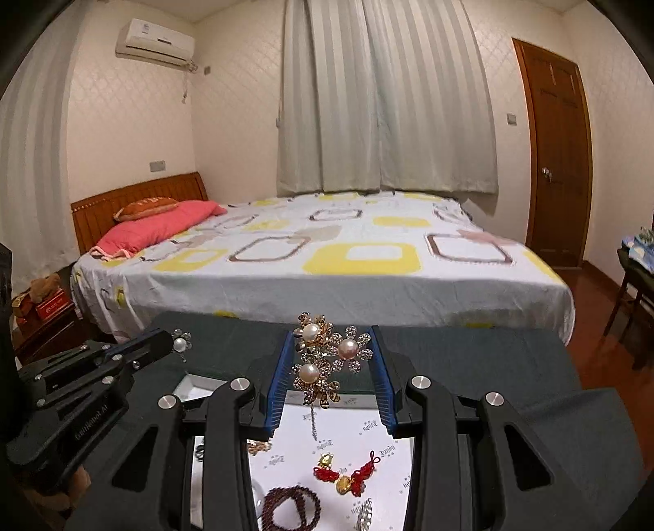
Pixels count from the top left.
The camera's distance to the point at (313, 133) comes out to 1.64 metres.
Between the point at (473, 275) and the point at (279, 77), the distance is 2.04 metres.
From the viewpoint of this photo, the point at (341, 282) is 0.49 metres away.
Checking the point at (473, 275) against the point at (291, 401), the farther from the camera turns out to be the point at (473, 275).
